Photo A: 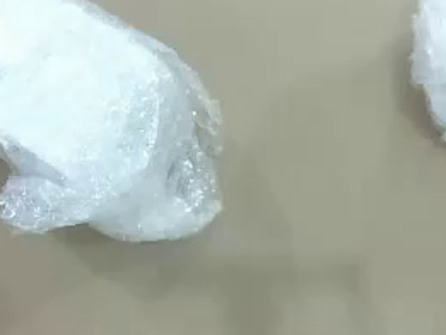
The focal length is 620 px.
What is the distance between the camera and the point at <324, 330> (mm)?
238
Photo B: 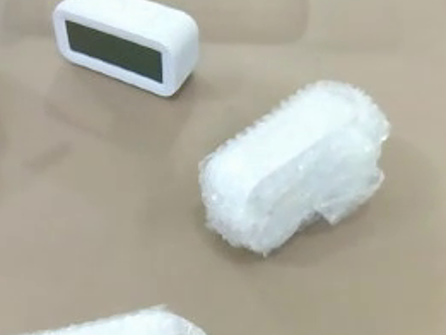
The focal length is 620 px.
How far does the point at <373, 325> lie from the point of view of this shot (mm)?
463
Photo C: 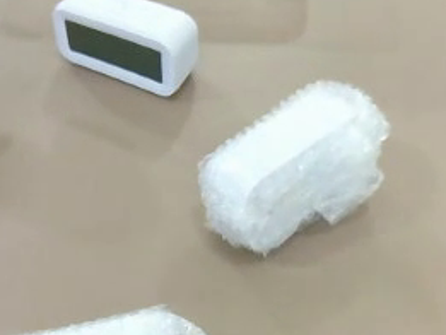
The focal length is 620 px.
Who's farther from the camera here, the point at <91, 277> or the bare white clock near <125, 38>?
bare white clock near <125, 38>
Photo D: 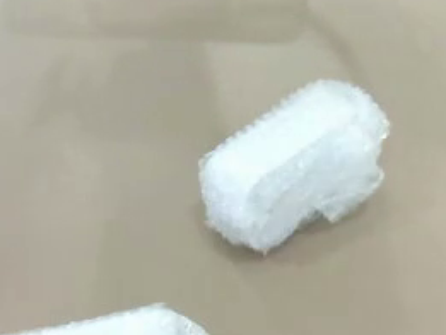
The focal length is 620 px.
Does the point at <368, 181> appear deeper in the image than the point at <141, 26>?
No.
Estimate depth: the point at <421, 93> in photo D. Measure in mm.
614
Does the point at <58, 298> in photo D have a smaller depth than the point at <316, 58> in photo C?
Yes.
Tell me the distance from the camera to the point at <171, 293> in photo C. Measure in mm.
473
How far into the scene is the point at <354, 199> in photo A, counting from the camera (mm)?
250
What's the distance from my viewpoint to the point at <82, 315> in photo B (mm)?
459
